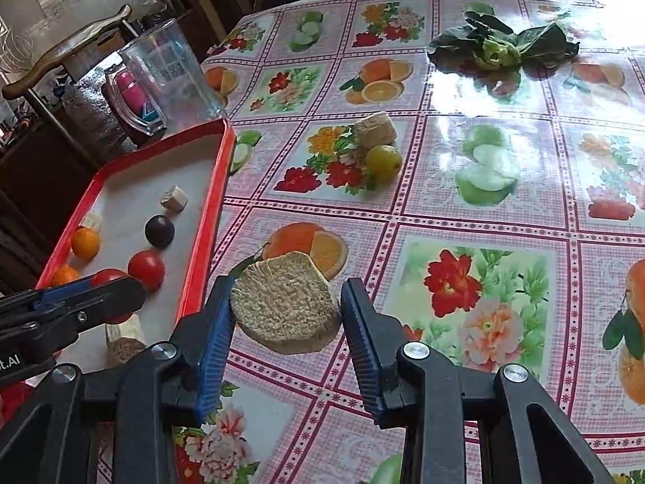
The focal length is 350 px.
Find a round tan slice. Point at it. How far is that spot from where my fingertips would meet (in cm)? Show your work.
Where the fingertips would meet: pixel (288, 292), depth ~ 12.9 cm
Round tan slice: pixel (285, 305), depth ~ 11.3 cm
Ahead = object depth - fingertip depth = 11.3 - 12.9 = -1.6 cm
Right of the fingertips ~ -0.1 cm
Down from the fingertips ~ 0.0 cm
Distance = sqrt(ahead**2 + right**2 + down**2) = sqrt((-1.6)**2 + (-0.1)**2 + 0.0**2) = 1.6 cm
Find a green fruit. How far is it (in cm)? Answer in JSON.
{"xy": [484, 134], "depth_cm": 24.3}
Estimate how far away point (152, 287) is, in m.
0.25
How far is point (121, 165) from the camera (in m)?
0.41
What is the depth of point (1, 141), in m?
0.98
